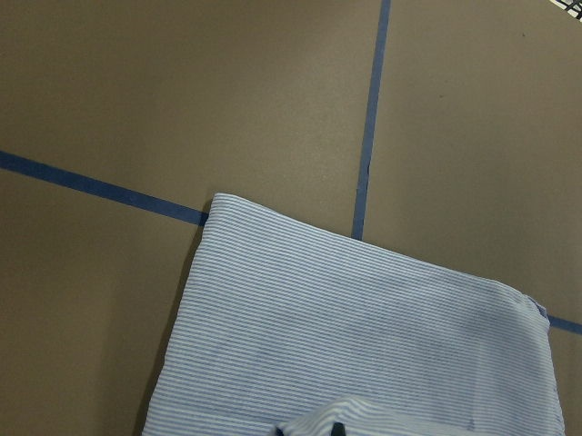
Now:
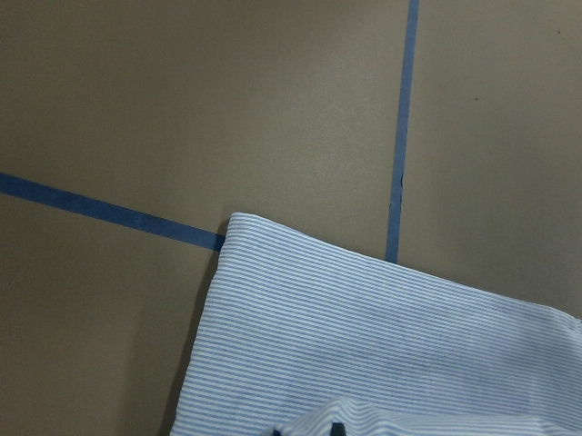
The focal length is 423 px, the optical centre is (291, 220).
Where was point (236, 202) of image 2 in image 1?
[219, 184]
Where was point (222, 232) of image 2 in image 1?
[206, 210]
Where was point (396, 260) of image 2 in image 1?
[361, 237]
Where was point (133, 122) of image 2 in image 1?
[129, 113]
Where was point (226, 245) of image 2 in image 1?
[209, 221]
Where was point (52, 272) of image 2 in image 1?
[60, 239]
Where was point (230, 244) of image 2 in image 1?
[212, 220]
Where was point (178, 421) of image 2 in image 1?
[166, 367]
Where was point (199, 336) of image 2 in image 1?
[185, 296]
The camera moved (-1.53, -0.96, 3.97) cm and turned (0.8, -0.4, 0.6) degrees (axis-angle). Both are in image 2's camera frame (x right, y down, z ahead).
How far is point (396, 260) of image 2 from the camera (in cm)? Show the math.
Match in image 1: (361, 237)
Lens distortion: small
With the camera's turn undone = (361, 237) rotated by (-0.8, 0.4, -0.6) degrees = (364, 242)
Shift in x = 364 - 396 = -32 px
Pixels from centre = 364 - 291 = 73 px
Depth = (focal length × move right - pixels from centre × move ahead) / shift = (423 × (-1.53) - 73 × 3.97) / (-32) = (-647.19 - 289.81) / (-32) = -937 / (-32) = 29.3 cm
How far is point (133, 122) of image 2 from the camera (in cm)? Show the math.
Match in image 1: (129, 113)
Lens distortion: small
With the camera's turn undone = (129, 113) rotated by (-0.8, 0.4, -0.6) degrees = (132, 121)
Shift in x = 132 - 133 = -1 px, too small to triangulate
Estimated depth ≈ 24.2 cm
